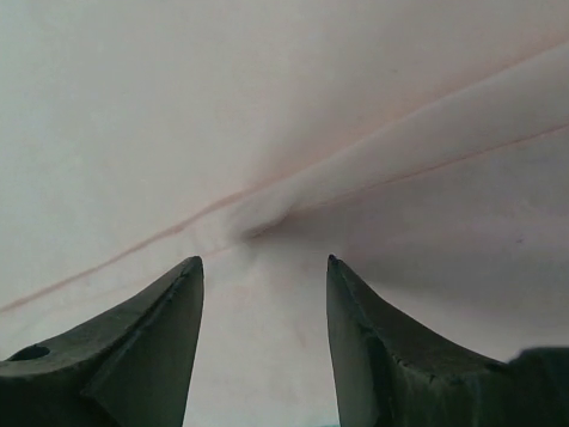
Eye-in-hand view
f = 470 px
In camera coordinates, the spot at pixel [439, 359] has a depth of 73 millimetres.
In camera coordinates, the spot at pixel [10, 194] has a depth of 214 millimetres.
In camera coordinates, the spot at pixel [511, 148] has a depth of 126 millimetres.
